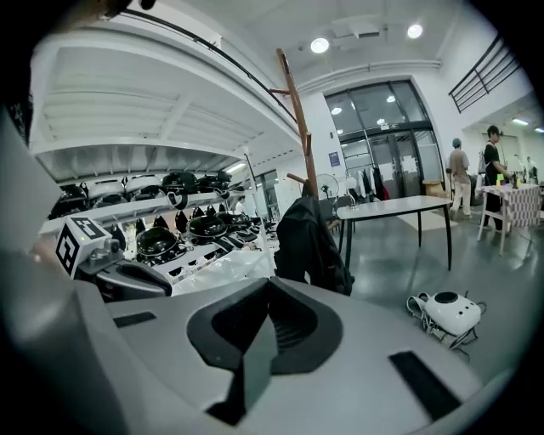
[request] Quick one: depth of the surface at (315, 155), in feet?
[reply] About 13.6 feet.
[request] depth of the surface at (176, 198)
Report lengths in feet.
[reply] About 2.5 feet.
[request] Quick one: the surface at (212, 273) nearer the lens than the surface at (163, 161)? (Y/N)
[reply] N.
[request] distance from the surface at (262, 155) to the surface at (176, 198), in feet?
[reply] About 13.6 feet.
